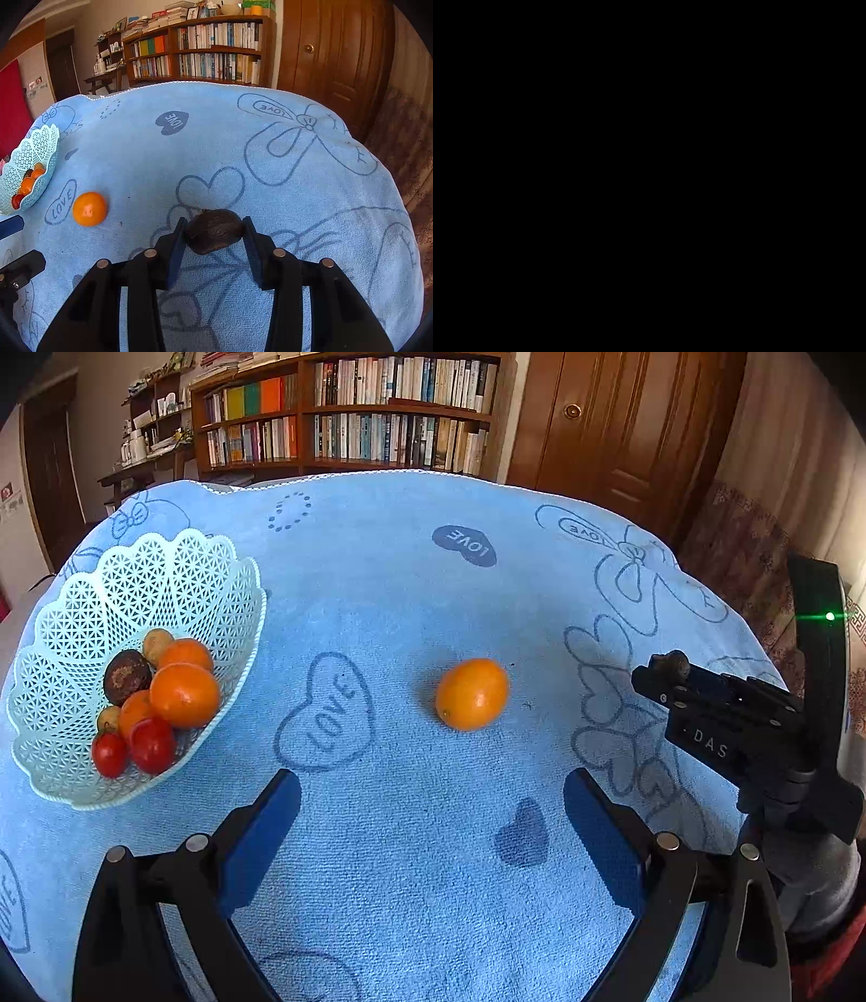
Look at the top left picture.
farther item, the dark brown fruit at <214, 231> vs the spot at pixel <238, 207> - The spot at pixel <238, 207>.
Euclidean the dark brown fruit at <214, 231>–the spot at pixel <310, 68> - 1297 millimeters.
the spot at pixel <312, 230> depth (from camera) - 144 millimeters.
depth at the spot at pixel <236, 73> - 1045 millimeters.
